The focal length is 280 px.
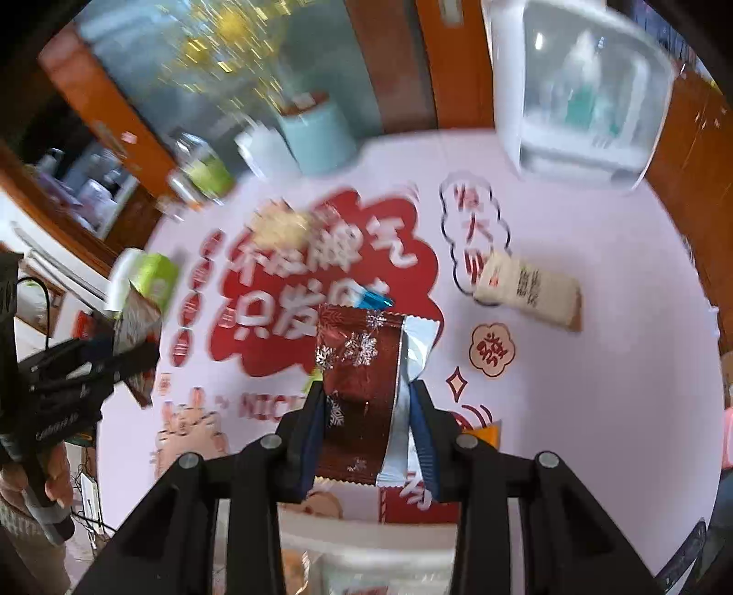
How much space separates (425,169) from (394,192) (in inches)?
2.80

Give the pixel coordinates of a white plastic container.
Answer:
[582,92]

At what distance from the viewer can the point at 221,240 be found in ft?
1.50

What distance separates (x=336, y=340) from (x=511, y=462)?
0.266ft

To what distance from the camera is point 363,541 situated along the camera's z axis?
0.506 feet

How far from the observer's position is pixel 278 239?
15.25 inches

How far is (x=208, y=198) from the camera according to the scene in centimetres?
52.1

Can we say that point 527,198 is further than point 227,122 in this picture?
No

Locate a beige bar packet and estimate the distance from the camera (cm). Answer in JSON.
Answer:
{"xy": [527, 293], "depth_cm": 27.0}

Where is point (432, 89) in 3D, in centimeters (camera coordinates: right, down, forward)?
(12.0, -41.6, 38.0)

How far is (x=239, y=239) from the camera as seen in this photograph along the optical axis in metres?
0.44

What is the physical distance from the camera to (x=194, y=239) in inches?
19.30

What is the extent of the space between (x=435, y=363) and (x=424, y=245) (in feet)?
0.50

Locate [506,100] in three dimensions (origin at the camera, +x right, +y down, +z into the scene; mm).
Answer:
(184, -283, 252)

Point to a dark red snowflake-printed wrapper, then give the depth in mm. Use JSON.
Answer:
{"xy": [360, 389], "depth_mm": 111}

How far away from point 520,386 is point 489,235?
19.1cm

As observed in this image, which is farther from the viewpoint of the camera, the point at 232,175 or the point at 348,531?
the point at 232,175

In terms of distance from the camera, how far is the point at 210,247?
459 millimetres

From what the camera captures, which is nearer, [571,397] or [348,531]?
[348,531]

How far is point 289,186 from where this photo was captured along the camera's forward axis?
1.535 ft
